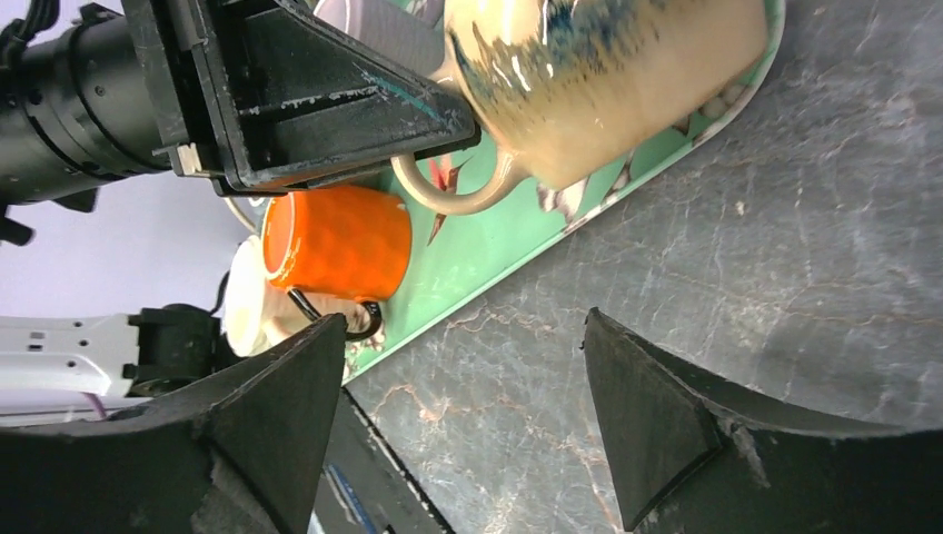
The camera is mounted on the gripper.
1. If a left-to-right scan line sweeps across the photo, does it pass the gripper before or after the mug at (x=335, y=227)?
after
2. If someone wants to set a spoon beside the mug on the same side as the gripper, which side, right or left, in the camera's view should they use?
right
